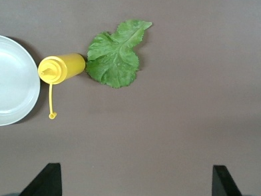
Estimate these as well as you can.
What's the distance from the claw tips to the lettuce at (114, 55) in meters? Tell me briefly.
Distance from the fingertips to the lettuce at (114, 55): 0.405 metres.
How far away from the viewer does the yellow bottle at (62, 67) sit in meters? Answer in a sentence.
Seen from the camera, the yellow bottle at (62, 67) lies at a depth of 0.429 metres.
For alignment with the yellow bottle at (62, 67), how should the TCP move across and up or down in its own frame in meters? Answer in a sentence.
In the plane at right angles to the fingers, the tool must move to align with the yellow bottle at (62, 67) by 0.142 metres to the left and 0.044 metres up.
